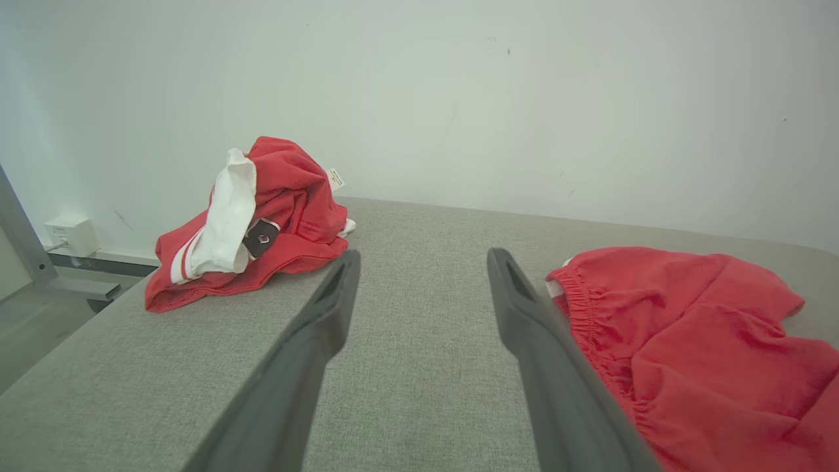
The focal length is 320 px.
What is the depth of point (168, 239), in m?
0.294
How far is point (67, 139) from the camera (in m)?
0.672
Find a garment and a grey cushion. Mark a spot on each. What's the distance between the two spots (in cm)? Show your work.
Garment: at (272, 223), depth ~ 29.5 cm
Grey cushion: at (112, 408), depth ~ 20.1 cm
Offset in the image plane ~ 14.9 cm
Depth offset = 29.5 - 20.1 = 9.4 cm
Total distance = sqrt(offset in the image plane**2 + depth offset**2) = sqrt(14.9**2 + 9.4**2) = 17.6 cm
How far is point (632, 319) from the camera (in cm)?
25.6
